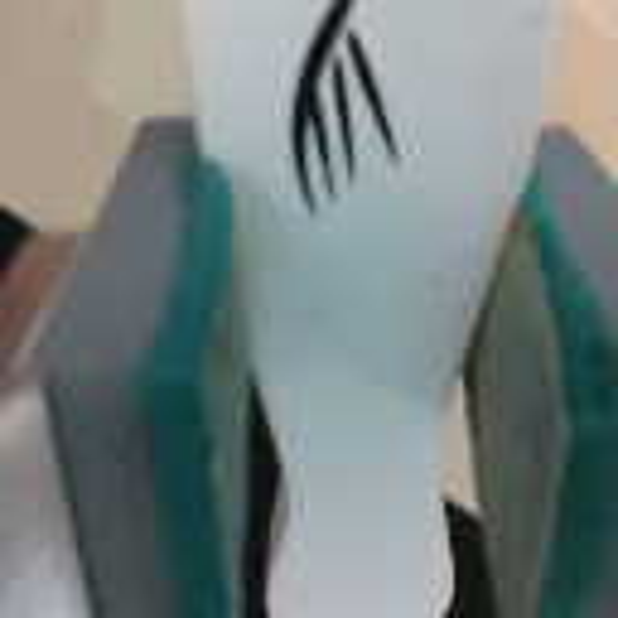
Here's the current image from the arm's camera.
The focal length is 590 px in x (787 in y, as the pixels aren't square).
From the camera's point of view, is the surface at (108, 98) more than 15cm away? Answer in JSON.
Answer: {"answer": true}
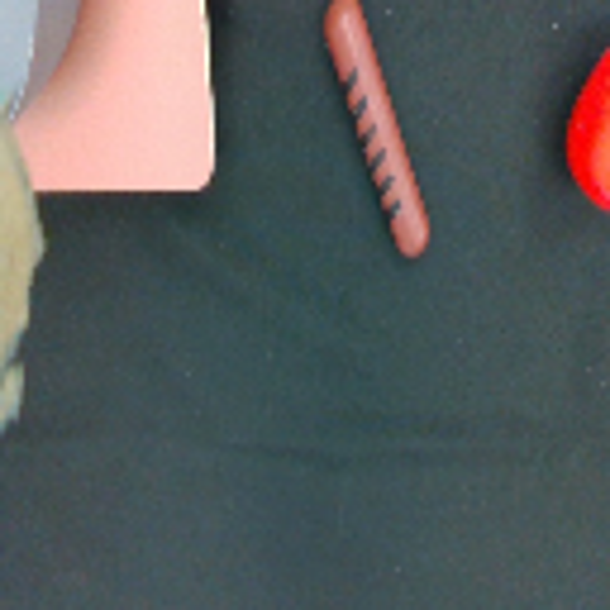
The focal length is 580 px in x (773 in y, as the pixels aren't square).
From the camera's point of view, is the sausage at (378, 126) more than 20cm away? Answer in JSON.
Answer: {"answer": true}
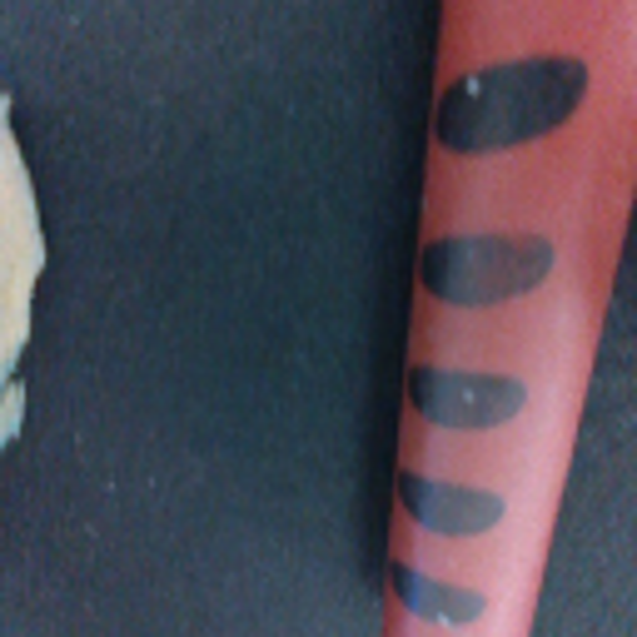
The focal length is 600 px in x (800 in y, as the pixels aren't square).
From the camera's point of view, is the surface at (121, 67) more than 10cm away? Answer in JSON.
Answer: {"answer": false}
